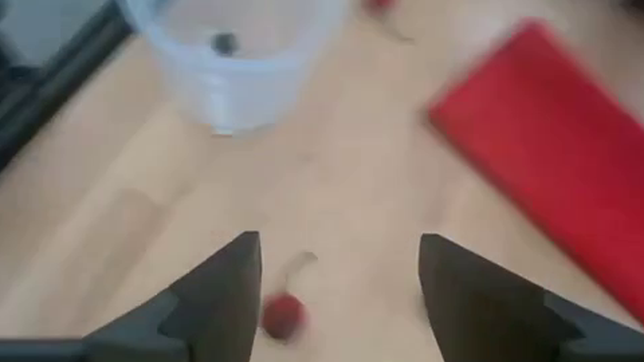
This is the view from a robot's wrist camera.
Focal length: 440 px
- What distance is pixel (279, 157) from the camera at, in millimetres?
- Approx. 282 mm.
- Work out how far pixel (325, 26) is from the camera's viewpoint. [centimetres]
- Approx. 34 cm.
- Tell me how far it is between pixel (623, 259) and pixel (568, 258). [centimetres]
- Approx. 3 cm.
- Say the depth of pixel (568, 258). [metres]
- Approx. 0.29 m.
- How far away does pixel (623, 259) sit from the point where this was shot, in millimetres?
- Approx. 288 mm.
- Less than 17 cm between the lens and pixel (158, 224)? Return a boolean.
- False
